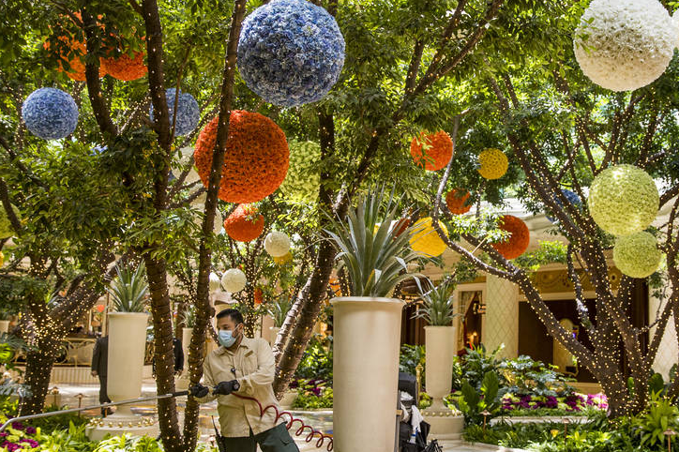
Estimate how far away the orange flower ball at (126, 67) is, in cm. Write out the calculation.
Endpoints: (101, 72), (144, 64)
True size ≈ 27.6 cm
Apparent size = √((144 − 101)² + (72 − 64)²) = 44 px
Focal length ≈ 730 px
Depth = focal length × true size / apparent size = 730 × 27.6 / 44 = 457.9 cm
